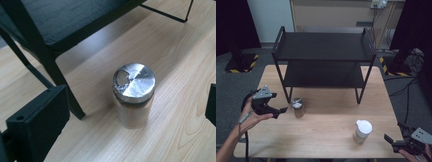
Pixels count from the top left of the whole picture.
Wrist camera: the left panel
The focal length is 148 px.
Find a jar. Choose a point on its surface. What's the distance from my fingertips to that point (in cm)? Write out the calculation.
Where the fingertips would meet: pixel (133, 90), depth ≈ 11.4 cm
Jar: pixel (133, 97), depth ≈ 22.8 cm
Forward = object depth - fingertip depth = 22.8 - 11.4 = 11.4 cm
Right of the fingertips ≈ 1.0 cm
Down from the fingertips ≈ 1.9 cm
Straight-line distance = √(forward² + right² + down²) = √(11.4² + 1.0² + 1.9²) = 11.6 cm
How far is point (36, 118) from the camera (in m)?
0.060
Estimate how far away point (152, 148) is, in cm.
30.1
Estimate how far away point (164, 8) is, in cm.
63.7
